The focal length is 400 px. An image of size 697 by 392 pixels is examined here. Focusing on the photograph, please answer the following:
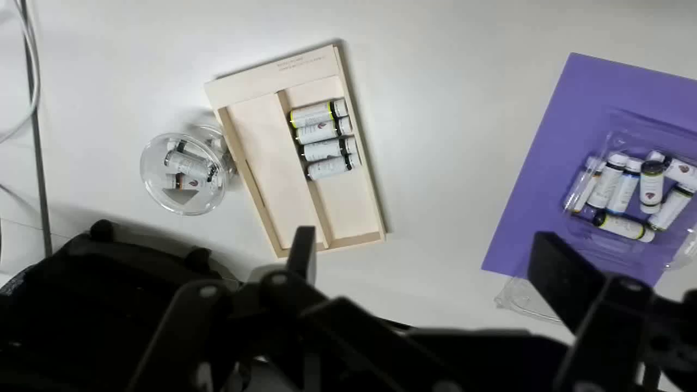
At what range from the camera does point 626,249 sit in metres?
0.594

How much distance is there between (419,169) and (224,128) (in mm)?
280

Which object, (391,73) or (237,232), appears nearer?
(391,73)

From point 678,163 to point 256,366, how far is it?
741 millimetres

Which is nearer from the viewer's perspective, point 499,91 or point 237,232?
point 499,91

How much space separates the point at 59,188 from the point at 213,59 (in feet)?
1.137

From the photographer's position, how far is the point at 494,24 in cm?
48.6

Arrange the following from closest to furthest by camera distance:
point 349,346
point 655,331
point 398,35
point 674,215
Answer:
1. point 349,346
2. point 655,331
3. point 398,35
4. point 674,215

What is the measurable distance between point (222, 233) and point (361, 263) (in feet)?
0.764

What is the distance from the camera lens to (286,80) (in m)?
0.531

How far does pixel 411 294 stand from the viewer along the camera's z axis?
2.212ft

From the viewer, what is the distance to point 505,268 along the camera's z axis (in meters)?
0.630

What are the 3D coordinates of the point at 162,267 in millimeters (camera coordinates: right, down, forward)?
(-288, 107, 612)

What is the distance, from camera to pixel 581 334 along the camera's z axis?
8.8 cm

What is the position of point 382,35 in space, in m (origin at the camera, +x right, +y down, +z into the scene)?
(0.040, -0.205, 0.503)

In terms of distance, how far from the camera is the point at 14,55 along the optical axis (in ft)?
1.820

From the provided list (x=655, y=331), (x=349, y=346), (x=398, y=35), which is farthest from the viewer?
(x=398, y=35)

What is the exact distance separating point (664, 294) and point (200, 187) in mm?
724

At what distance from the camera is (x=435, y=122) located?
0.544 meters

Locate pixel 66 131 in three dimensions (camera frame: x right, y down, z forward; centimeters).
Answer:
(-42.3, -9.9, 59.7)

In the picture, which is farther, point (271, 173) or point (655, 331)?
point (271, 173)

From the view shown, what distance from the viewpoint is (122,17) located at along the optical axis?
520 mm

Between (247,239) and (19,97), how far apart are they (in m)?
0.385
